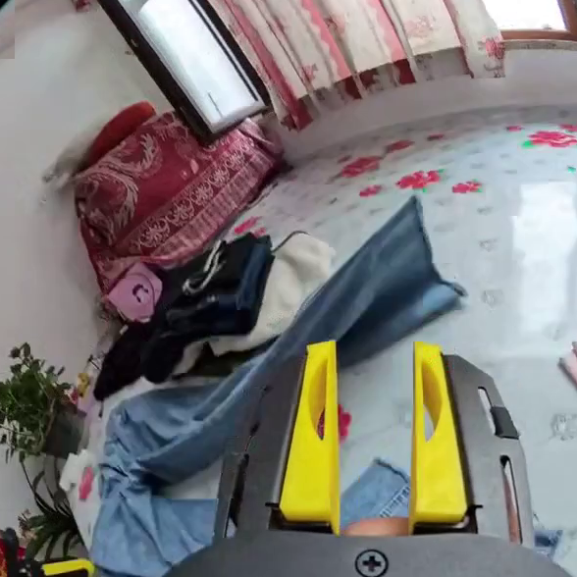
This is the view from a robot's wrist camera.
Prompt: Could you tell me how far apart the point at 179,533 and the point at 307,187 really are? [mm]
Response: 1310 millimetres

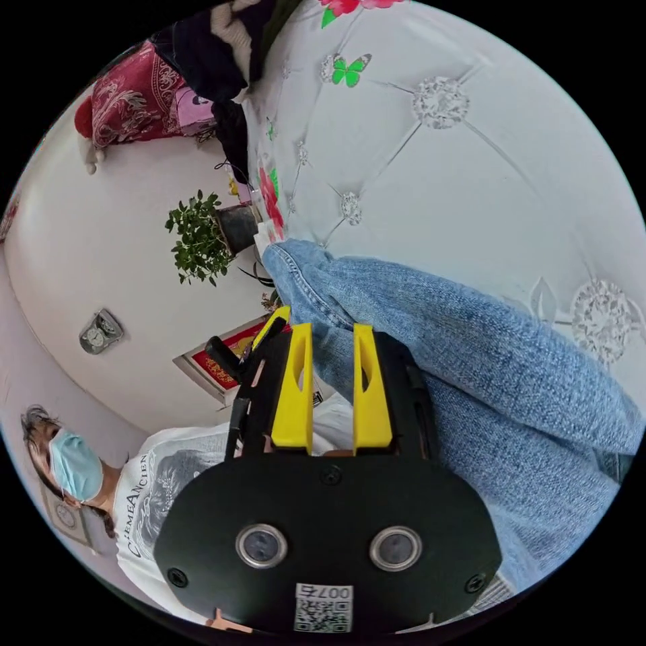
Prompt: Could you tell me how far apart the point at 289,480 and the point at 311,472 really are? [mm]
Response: 7 millimetres

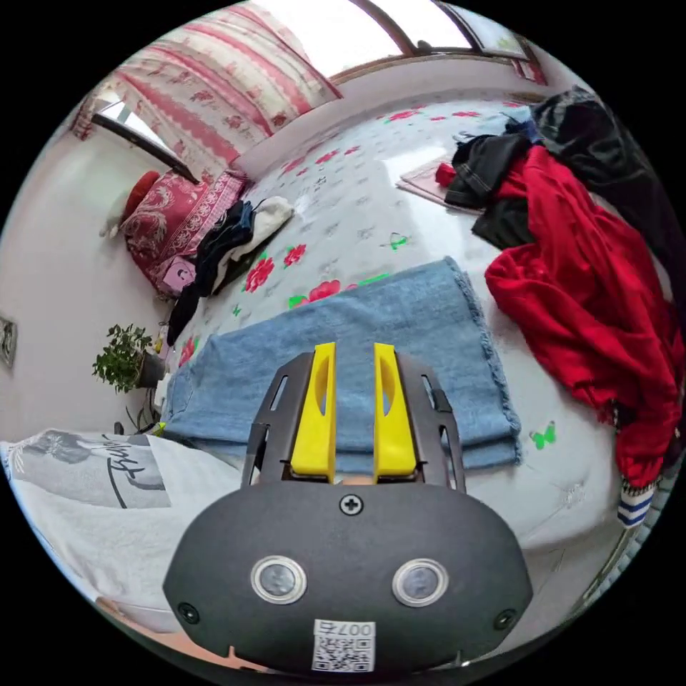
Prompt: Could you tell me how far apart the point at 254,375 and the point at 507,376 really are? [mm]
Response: 486 millimetres

